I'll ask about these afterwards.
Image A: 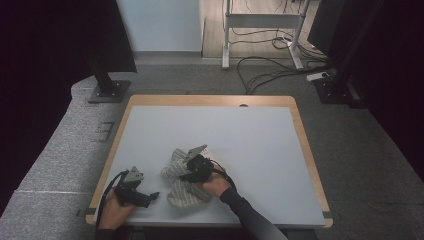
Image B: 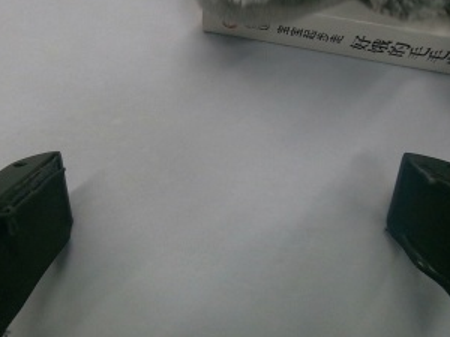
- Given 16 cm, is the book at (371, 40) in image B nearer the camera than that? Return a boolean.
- True
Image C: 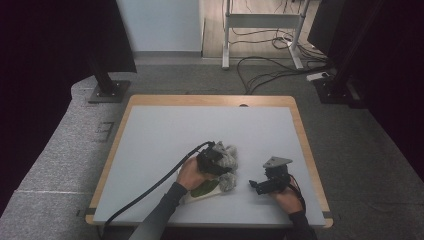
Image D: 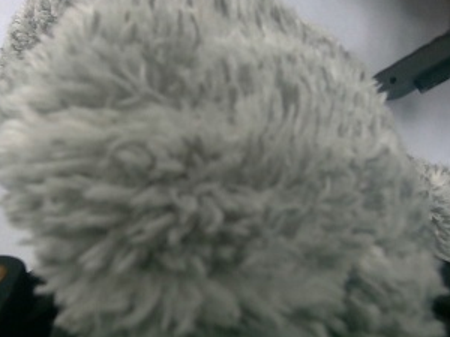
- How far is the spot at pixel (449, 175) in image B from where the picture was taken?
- 7.1 cm.
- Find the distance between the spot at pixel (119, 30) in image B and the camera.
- 12.6 cm.
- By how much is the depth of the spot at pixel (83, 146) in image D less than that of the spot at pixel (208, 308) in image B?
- 3.5 cm.
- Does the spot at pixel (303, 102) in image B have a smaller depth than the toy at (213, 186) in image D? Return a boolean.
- False
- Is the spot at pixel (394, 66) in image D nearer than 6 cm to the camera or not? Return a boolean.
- False
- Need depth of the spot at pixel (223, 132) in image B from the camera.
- 11.1 cm.
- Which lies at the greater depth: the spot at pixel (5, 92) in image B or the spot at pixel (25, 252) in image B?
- The spot at pixel (5, 92) in image B.
